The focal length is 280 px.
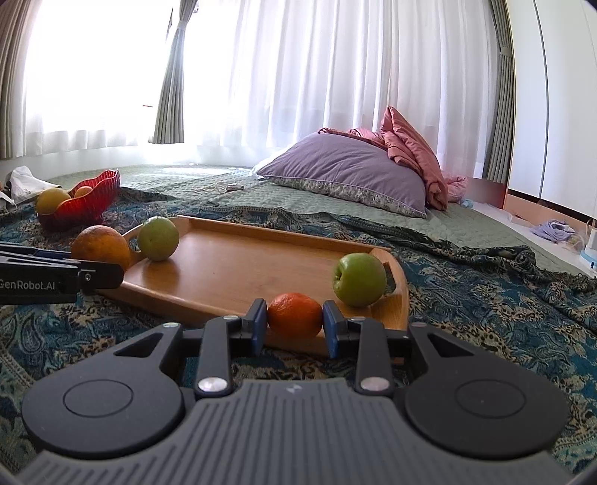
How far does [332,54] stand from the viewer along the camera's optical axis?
1436mm

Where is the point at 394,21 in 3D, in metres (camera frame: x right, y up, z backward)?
(0.631, 1.391, -1.296)

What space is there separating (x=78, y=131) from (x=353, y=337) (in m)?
1.546

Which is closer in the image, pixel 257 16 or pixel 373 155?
pixel 373 155

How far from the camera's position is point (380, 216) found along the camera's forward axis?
2.564 ft

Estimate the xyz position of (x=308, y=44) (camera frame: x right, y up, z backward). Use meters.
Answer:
(0.082, 1.223, -1.447)

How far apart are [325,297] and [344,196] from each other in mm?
715

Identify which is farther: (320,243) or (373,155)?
(373,155)

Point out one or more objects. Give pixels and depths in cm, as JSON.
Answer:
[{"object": "small mandarin", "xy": [294, 314], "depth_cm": 12.5}, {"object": "green apple", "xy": [359, 278], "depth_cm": 27.0}]

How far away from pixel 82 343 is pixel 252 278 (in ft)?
0.690

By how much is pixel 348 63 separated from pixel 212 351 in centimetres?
180.5

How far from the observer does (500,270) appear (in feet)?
1.369

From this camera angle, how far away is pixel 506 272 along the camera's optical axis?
16.09 inches

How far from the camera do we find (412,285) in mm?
358

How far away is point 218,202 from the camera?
73.0 centimetres

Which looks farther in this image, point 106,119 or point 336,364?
point 106,119

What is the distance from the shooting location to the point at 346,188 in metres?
0.954

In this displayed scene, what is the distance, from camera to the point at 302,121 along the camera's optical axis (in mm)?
1636
